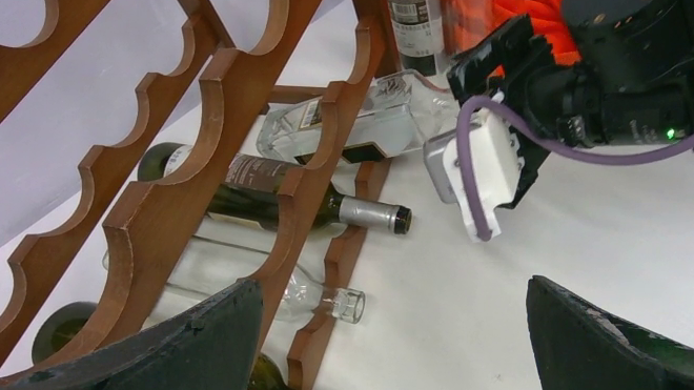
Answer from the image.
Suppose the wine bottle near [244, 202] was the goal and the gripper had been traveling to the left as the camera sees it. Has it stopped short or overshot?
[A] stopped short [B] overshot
A

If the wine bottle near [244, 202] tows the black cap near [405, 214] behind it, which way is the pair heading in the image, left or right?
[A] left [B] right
A

